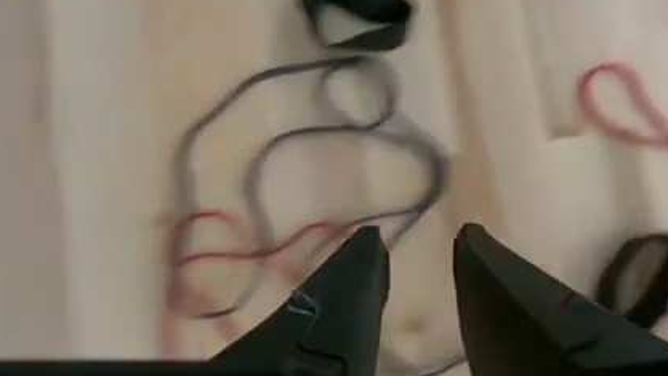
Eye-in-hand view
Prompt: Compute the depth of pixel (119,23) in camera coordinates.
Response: 25.1 centimetres from the camera.

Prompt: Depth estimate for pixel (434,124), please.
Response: It's 24.2 centimetres away.

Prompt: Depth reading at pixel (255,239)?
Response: Approximately 23.9 centimetres.

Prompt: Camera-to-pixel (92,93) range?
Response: About 24.8 centimetres from the camera.

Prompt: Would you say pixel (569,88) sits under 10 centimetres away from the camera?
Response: no

